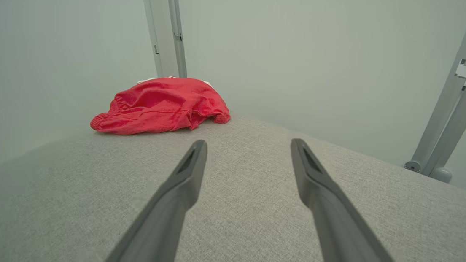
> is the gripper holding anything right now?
no, nothing
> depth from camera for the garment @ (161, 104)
About 41.7 cm.
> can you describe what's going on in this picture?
two dark gripper fingers reach out over a light, speckled surface with nothing between them. a crumpled red cloth sits toward the back left, with a bit of white showing along its top edge. pale walls and some metal framing are behind it.
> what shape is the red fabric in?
a low, crumpled mound
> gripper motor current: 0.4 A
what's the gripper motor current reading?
the gripper motor current is 0.4 A.
